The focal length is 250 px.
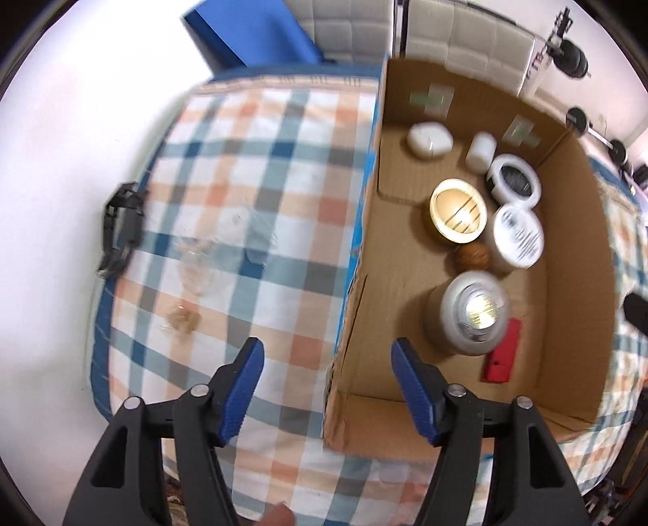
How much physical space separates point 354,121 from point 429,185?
5.33 inches

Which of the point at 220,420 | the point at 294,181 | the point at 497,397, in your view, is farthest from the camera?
the point at 294,181

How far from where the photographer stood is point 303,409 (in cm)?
21.4

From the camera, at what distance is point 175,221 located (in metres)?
0.287

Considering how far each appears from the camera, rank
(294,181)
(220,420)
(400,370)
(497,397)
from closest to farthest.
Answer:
(220,420) → (400,370) → (497,397) → (294,181)

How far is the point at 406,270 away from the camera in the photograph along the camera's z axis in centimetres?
22.5

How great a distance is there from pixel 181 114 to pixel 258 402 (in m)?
0.515

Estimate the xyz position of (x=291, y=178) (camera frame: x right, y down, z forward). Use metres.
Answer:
(-0.038, -0.109, 0.267)

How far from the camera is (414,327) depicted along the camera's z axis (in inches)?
8.34

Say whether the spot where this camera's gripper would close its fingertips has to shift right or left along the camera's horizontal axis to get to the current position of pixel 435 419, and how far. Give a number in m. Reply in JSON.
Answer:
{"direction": "right", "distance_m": 0.034}

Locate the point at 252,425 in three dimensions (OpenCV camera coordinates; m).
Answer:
(-0.074, 0.154, 0.214)

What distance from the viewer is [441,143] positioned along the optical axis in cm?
22.9

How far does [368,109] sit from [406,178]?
136mm

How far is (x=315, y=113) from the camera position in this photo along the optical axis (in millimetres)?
298

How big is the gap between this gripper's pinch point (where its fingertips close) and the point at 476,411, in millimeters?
88

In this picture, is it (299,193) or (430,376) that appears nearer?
(430,376)

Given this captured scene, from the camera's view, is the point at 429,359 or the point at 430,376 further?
the point at 429,359

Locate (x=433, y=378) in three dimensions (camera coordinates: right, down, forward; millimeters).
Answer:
(38, 37, 77)

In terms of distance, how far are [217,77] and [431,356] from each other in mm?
631

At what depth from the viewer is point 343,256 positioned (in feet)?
0.789

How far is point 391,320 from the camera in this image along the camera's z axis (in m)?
0.216

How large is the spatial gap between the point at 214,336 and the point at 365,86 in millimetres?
409

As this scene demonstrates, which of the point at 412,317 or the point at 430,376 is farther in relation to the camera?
the point at 412,317

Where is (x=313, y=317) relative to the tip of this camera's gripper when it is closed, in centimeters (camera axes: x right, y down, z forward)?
(-1.0, 0.6, 10.0)

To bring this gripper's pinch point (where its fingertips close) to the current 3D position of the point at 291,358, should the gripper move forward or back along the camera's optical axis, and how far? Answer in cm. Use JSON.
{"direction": "forward", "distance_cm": 9.4}

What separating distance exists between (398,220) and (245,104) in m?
0.332
